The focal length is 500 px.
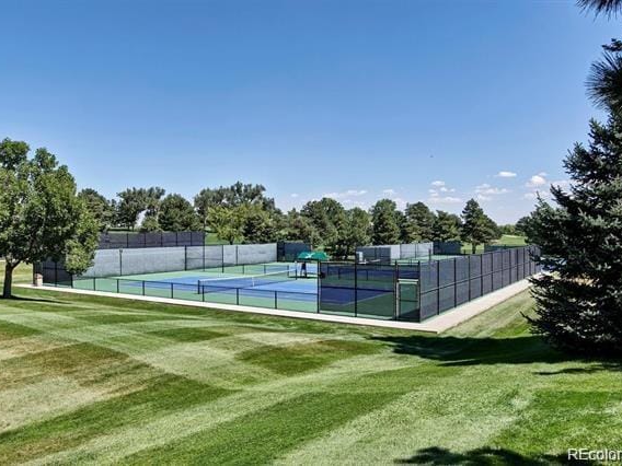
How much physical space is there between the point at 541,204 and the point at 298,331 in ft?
34.5

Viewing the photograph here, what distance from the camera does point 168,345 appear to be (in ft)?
50.1

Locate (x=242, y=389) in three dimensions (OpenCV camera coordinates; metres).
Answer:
(-1.56, 3.58, 11.35)

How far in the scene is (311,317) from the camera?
23.6 m

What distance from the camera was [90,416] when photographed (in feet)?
32.5

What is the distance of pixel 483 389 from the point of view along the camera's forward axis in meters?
8.85

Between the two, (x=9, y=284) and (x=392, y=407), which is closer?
(x=392, y=407)

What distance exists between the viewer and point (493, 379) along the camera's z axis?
387 inches

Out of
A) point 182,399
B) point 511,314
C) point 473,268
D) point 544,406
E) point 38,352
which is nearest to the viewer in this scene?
point 544,406

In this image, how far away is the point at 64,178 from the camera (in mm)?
26965

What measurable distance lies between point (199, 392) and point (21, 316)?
1101 centimetres

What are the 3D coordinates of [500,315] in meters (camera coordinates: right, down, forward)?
(9.45, 4.11, 24.96)

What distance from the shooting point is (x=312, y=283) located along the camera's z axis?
40.5m

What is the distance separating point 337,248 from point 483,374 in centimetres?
6431

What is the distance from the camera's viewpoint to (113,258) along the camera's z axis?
45.4 metres

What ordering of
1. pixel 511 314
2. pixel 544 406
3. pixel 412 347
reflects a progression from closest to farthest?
pixel 544 406
pixel 412 347
pixel 511 314

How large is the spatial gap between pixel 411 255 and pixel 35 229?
50.5 m

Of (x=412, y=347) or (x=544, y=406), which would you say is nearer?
(x=544, y=406)

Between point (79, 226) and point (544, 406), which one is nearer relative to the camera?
point (544, 406)

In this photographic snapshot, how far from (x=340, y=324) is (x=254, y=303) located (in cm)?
724

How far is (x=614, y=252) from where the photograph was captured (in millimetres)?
12633

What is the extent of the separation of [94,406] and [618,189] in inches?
532

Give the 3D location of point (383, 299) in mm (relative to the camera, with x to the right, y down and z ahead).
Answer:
(3865, 3521, 26569)
